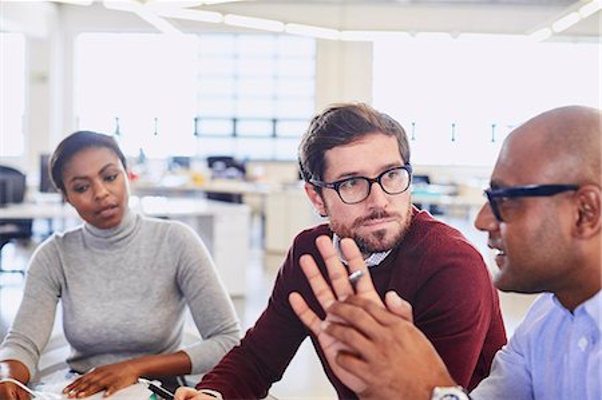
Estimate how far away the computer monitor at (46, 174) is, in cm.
672.3
